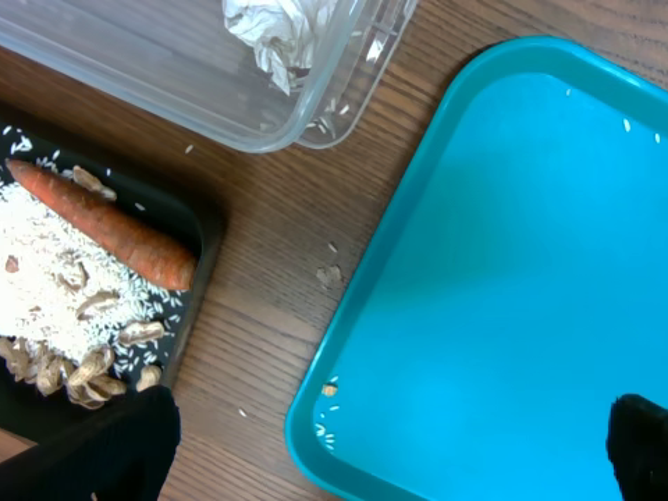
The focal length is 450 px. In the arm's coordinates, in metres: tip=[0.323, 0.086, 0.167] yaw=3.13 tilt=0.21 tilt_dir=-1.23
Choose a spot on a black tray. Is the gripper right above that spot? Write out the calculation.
Black tray: pixel (6, 402)
Going straight down, the gripper lands at: (417, 233)
Offset right in the image ≈ -0.279 m
Offset up in the image ≈ -0.123 m
Image right, in the arm's axes = (cos(yaw), sin(yaw)) = (cos(3.13), sin(3.13)) = (-1.000, 0.012)
Image up, in the arm's axes = (-sin(yaw), cos(yaw)) = (-0.012, -1.000)
Move = offset right · image right + offset up · image up = -0.279 · (-1.000, 0.012) + (-0.123) · (-0.012, -1.000) = (0.280, 0.120) m
New position = tip + move = (0.323, 0.086) + (0.280, 0.120) = (0.603, 0.206) m
Distance to move = √(0.280² + 0.120²) = 0.305 m
Lined up (within 0.02 m)? 0.305 ≥ 0.02, so no
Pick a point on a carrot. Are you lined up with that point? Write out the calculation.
Carrot: pixel (145, 249)
Going straight down, the gripper lands at: (417, 233)
Offset right in the image ≈ -0.150 m
Offset up in the image ≈ -0.007 m
Image right, in the arm's axes = (cos(yaw), sin(yaw)) = (cos(3.13), sin(3.13)) = (-1.000, 0.012)
Image up, in the arm's axes = (-sin(yaw), cos(yaw)) = (-0.012, -1.000)
Move = offset right · image right + offset up · image up = -0.150 · (-1.000, 0.012) + (-0.007) · (-0.012, -1.000) = (0.150, 0.005) m
New position = tip + move = (0.323, 0.086) + (0.150, 0.005) = (0.473, 0.091) m
Distance to move = √(0.150² + 0.005²) = 0.150 m
Lined up (within 0.02 m)? 0.150 ≥ 0.02, so no
